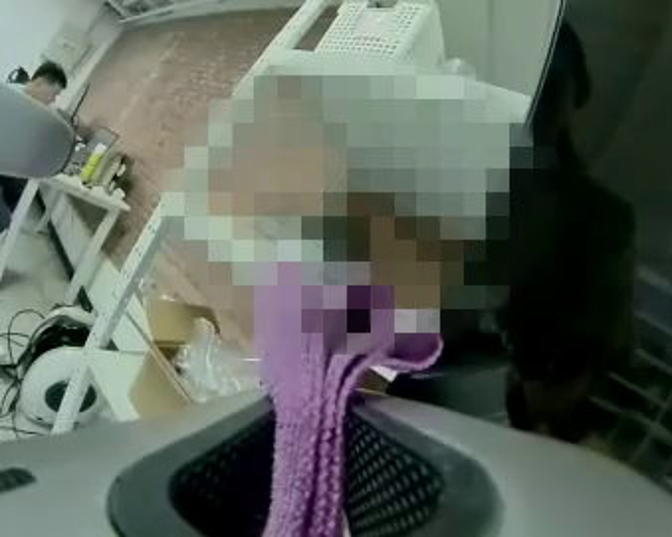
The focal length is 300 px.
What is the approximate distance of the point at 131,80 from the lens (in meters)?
2.328

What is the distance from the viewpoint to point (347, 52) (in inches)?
22.21

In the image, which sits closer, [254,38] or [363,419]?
[363,419]

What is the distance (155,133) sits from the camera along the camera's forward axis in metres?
1.869

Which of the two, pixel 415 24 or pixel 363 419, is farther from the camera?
pixel 415 24

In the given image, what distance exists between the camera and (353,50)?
0.559 meters

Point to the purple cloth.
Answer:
[306,500]

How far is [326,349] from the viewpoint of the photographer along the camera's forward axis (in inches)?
3.88

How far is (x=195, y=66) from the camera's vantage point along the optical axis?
192.5cm

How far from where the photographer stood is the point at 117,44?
2.932 m

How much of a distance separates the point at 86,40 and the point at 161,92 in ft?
9.480

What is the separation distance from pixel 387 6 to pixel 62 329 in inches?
62.70

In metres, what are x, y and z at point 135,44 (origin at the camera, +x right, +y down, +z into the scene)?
(-2.394, -2.725, 2.614)

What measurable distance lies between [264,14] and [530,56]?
6.775 ft

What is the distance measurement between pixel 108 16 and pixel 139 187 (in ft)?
12.501

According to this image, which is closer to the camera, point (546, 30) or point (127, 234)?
point (546, 30)

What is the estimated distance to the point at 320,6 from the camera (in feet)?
2.048

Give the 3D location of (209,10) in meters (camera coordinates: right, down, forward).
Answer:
(-1.146, -2.414, 2.089)
